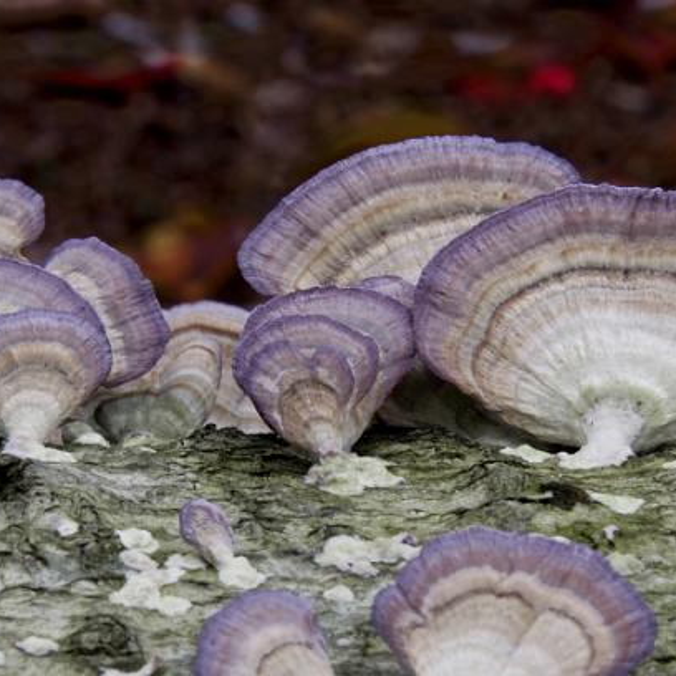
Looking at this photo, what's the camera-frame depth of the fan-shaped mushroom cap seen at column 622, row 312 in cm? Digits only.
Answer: 29.0
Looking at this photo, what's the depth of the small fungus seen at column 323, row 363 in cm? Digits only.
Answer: 28.3
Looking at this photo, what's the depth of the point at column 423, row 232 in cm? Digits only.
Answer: 31.0
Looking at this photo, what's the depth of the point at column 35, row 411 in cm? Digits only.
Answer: 29.0
